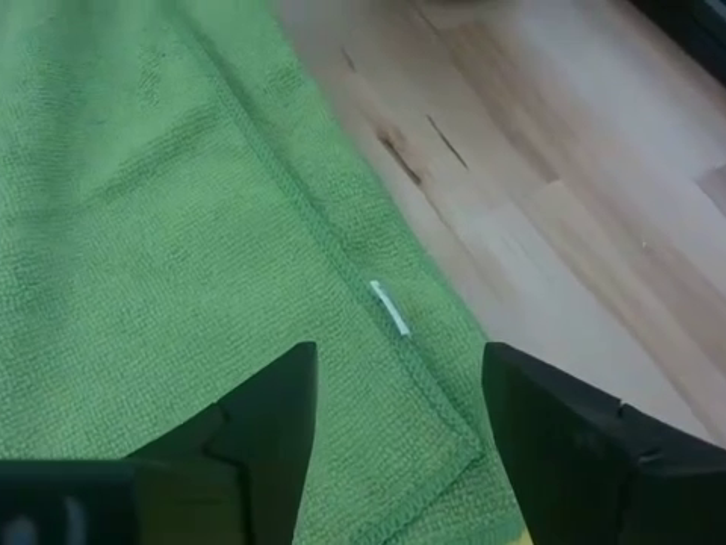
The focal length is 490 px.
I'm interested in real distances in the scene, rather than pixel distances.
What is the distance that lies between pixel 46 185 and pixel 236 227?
0.075m

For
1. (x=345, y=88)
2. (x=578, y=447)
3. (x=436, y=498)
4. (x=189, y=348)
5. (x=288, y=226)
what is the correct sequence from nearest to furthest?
(x=578, y=447)
(x=436, y=498)
(x=189, y=348)
(x=288, y=226)
(x=345, y=88)

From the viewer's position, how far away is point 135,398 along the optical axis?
14.7 cm

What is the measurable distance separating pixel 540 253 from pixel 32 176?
7.52 inches

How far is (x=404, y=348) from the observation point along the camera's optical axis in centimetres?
15.5

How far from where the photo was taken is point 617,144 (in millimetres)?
200

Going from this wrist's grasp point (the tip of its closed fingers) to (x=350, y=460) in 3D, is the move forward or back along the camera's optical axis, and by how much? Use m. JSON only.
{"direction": "forward", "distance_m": 0.031}

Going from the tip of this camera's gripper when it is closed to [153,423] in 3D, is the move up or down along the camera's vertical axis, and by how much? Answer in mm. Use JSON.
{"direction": "down", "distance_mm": 25}

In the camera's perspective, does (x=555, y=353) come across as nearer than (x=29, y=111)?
Yes

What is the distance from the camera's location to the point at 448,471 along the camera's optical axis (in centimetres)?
13.7

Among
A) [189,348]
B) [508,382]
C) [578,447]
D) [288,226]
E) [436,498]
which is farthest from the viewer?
[288,226]

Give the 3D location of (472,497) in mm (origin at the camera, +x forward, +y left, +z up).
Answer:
(134, -30, -62)

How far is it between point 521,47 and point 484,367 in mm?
175

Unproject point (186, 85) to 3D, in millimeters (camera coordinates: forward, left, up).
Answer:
(204, 74, 78)

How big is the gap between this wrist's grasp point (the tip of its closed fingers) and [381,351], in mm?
46

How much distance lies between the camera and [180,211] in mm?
177

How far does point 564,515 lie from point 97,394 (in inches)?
5.25

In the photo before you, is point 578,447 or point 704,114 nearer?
point 578,447

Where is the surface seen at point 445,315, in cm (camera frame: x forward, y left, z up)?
(16.1, -2.7, -1.4)

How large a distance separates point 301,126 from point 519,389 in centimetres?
14.6

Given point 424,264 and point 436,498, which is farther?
point 424,264

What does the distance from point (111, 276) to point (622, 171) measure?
19.4cm

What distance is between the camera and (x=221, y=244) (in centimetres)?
17.2

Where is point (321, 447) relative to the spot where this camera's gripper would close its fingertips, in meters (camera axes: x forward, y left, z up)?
(0.033, 0.021, -0.032)

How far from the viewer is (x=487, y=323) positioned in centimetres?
16.5

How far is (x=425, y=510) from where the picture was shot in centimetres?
13.3

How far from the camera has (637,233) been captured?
0.182 m
